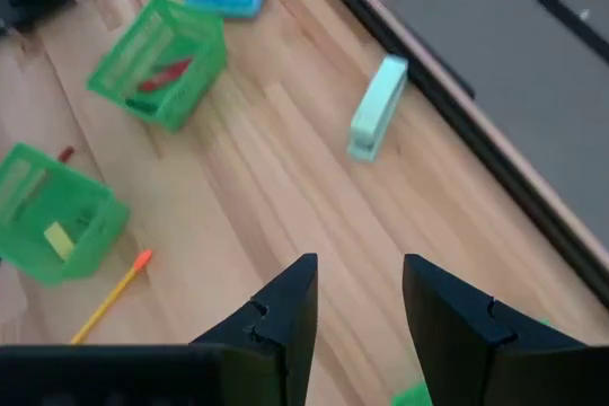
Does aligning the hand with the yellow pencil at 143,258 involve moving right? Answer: No
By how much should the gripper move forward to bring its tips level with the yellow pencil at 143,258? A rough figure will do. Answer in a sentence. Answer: Along the gripper's pointing direction, the yellow pencil at 143,258 lies ahead of the fingertips by 11 inches.
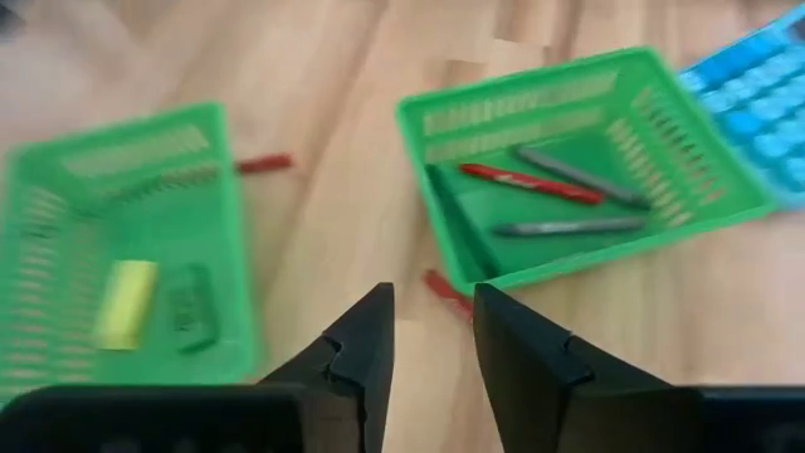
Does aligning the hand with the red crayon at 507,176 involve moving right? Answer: Yes
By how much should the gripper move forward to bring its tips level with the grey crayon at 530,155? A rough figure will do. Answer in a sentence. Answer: Along the gripper's pointing direction, the grey crayon at 530,155 lies ahead of the fingertips by 6 inches.
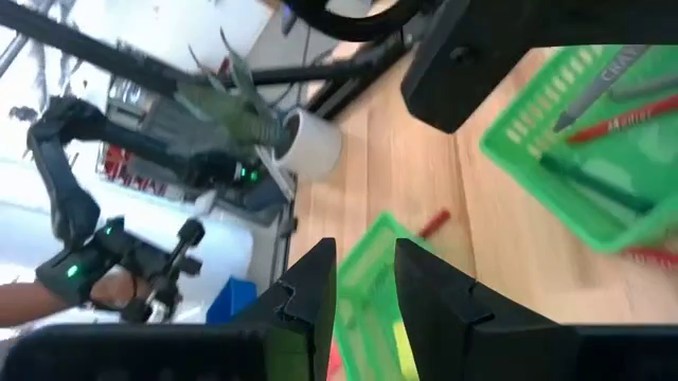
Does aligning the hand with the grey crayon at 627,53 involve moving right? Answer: Yes
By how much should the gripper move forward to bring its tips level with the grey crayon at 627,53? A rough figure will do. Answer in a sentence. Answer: Along the gripper's pointing direction, the grey crayon at 627,53 lies ahead of the fingertips by 5 inches.
